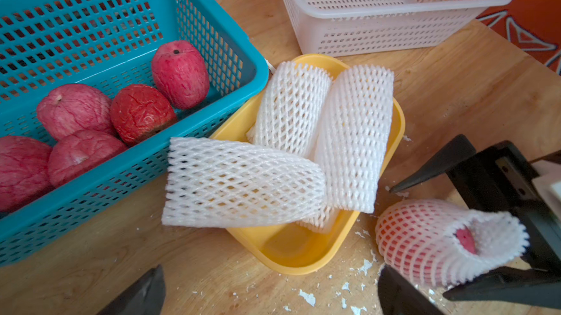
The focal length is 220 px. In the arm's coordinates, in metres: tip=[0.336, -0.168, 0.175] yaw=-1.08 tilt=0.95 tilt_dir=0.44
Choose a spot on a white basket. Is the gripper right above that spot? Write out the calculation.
White basket: at (377, 33)
Going straight down, the gripper lands at: (262, 276)
Error right in the picture ≈ 0.178 m
Error up in the picture ≈ 0.324 m
Picture right, in the arm's axes = (cos(yaw), sin(yaw)) = (cos(-1.08), sin(-1.08)) = (0.471, -0.882)
Picture up, in the arm's axes = (-sin(yaw), cos(yaw)) = (0.882, 0.471)
Move = error right × picture right + error up × picture up = 0.178 × (0.471, -0.882) + 0.324 × (0.882, 0.471) = (0.370, -0.004) m
Target = tip + move = (0.336, -0.168) + (0.370, -0.004) = (0.706, -0.172) m
Distance to move = √(0.370² + (-0.004)²) = 0.370 m
Lined up (within 0.02 m)? 0.370 ≥ 0.02, so no
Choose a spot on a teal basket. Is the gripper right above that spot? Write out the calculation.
Teal basket: at (94, 199)
Going straight down, the gripper lands at: (262, 276)
Error right in the picture ≈ -0.165 m
Error up in the picture ≈ 0.062 m
Picture right, in the arm's axes = (cos(yaw), sin(yaw)) = (cos(-1.08), sin(-1.08)) = (0.471, -0.882)
Picture up, in the arm's axes = (-sin(yaw), cos(yaw)) = (0.882, 0.471)
Move = error right × picture right + error up × picture up = -0.165 × (0.471, -0.882) + 0.062 × (0.882, 0.471) = (-0.023, 0.175) m
Target = tip + move = (0.336, -0.168) + (-0.023, 0.175) = (0.313, 0.007) m
Distance to move = √((-0.023)² + 0.175²) = 0.177 m
Lined up (within 0.02 m)? 0.177 ≥ 0.02, so no
